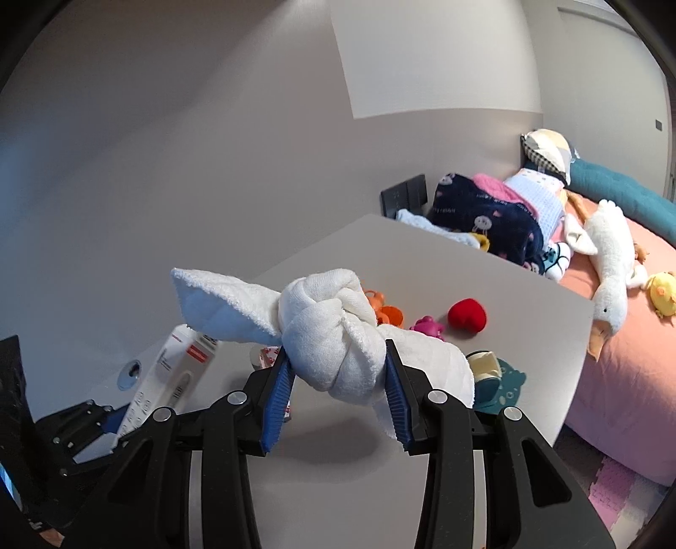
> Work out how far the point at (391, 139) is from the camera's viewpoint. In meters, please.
0.518 m
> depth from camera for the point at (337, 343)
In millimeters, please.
107 mm
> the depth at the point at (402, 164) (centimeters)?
57.4 cm
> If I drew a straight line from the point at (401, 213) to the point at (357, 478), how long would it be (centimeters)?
56.7 cm
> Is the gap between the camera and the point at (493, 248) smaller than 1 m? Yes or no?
yes
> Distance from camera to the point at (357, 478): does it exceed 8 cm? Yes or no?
yes
